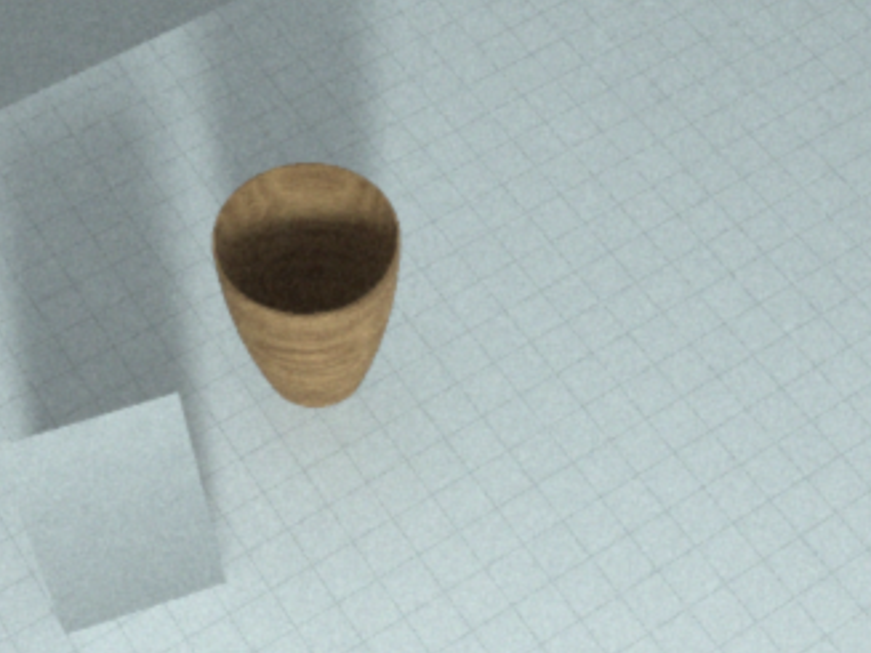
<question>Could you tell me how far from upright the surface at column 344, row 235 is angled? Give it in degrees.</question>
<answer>8 degrees</answer>
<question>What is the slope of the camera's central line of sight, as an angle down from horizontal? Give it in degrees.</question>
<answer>58 degrees</answer>
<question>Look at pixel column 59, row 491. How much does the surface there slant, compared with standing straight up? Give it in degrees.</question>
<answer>14 degrees</answer>
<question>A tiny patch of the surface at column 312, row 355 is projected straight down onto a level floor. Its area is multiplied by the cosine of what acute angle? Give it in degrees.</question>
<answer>84 degrees</answer>
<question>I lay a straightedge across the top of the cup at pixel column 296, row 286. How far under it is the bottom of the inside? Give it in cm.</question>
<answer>9 cm</answer>
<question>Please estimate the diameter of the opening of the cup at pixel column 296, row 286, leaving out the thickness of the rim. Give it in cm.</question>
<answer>7 cm</answer>
